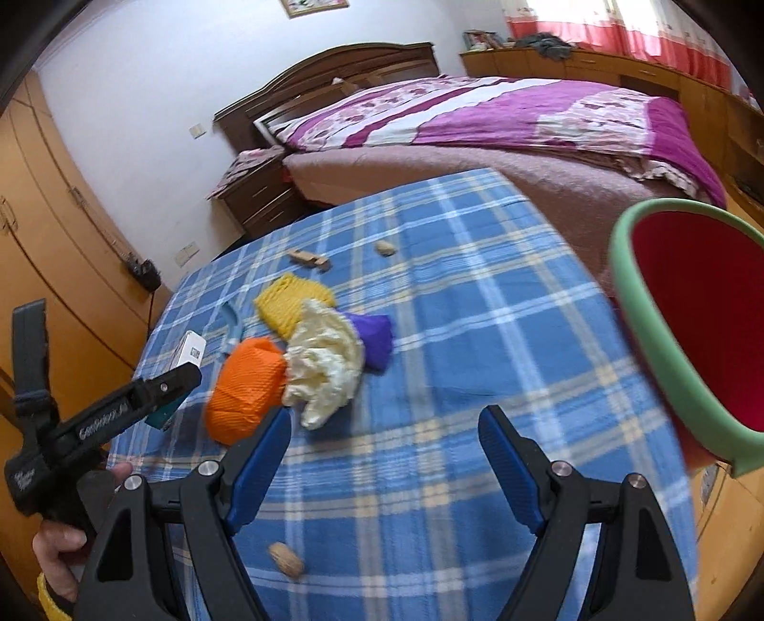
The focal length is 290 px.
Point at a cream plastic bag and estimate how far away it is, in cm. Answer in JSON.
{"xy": [324, 354], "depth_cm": 16.1}
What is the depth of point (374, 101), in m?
1.496
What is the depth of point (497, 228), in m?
0.251
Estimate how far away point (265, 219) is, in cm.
154.4
